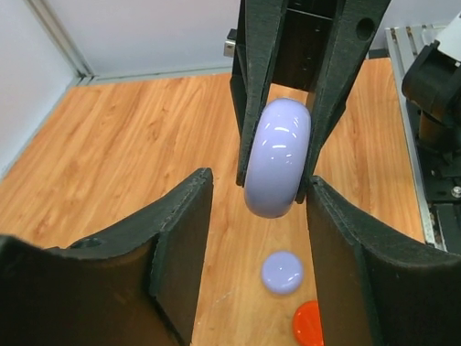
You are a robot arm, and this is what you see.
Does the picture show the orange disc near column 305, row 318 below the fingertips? Yes
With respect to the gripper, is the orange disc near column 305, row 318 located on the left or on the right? Right
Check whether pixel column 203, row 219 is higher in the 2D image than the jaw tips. No
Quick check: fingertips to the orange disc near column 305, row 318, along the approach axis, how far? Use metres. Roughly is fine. About 0.01 m
